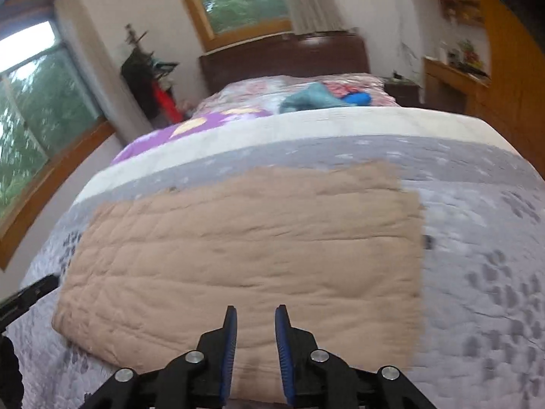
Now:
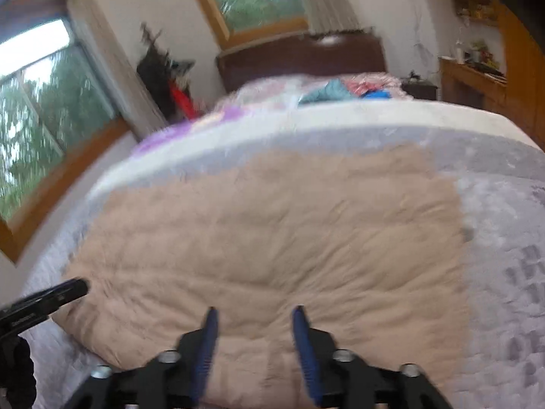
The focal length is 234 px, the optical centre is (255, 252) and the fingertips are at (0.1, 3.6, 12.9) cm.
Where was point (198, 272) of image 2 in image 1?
[184, 277]
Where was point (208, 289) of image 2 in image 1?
[193, 293]
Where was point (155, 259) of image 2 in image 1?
[145, 267]
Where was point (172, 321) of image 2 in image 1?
[162, 322]
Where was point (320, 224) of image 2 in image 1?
[292, 236]
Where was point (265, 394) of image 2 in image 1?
[246, 382]
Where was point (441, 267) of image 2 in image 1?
[404, 273]
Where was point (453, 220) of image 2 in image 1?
[418, 229]
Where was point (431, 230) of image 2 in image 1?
[394, 240]
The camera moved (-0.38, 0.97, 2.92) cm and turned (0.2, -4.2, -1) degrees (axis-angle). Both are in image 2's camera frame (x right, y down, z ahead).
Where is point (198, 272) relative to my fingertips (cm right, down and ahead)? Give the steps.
In image 1: (184, 277)
Lens distortion: small
With the camera's turn undone = (184, 277) rotated by (-0.2, 4.2, 1) degrees = (202, 276)
Shift in x = 202 - 198 = 4 px, too small to triangulate
Depth ≈ 23.1 cm
Right of the camera ≈ -5.8 cm
Down from the camera ≈ 2.0 cm
From the fingertips = (right, down, depth) - fingertips = (-5.8, 2.0, 23.1) - (0.1, 3.6, 12.9) = (-5.9, -1.6, 10.2) cm
If I closed now, would that point be between the fingertips? no
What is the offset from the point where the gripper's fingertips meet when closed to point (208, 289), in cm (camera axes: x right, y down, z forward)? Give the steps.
In image 1: (193, 293)
Lens distortion: small
With the camera's turn undone = (193, 293) rotated by (-0.2, 4.2, 1) degrees = (210, 292)
Shift in y = 292 - 289 = 3 px, too small to triangulate
Depth ≈ 21.2 cm
Right of the camera = (x - centre x) * depth / focal length = (208 - 255) * 21.2 / 234 = -4.3 cm
Down from the camera = (y - centre y) * depth / focal length = (289 - 252) * 21.2 / 234 = 3.4 cm
From the fingertips = (right, down, depth) - fingertips = (-4.3, 3.4, 21.2) - (0.1, 3.6, 12.9) = (-4.4, -0.2, 8.3) cm
If I closed now, would that point be between the fingertips? no
